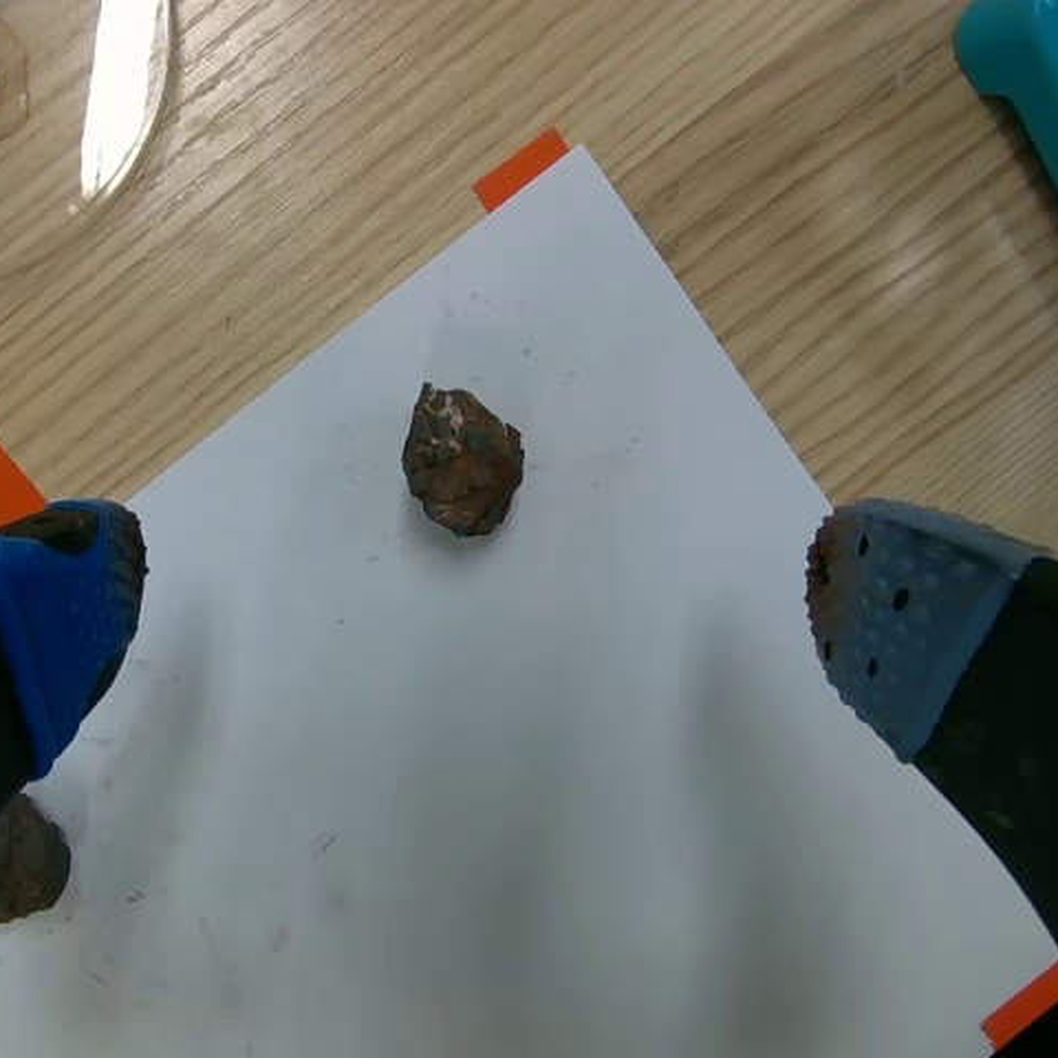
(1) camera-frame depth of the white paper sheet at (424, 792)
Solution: 16.7 centimetres
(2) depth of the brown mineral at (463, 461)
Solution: 14.1 centimetres
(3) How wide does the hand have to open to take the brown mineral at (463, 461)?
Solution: 2.1 centimetres
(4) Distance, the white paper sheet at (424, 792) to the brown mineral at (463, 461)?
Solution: 6.7 centimetres
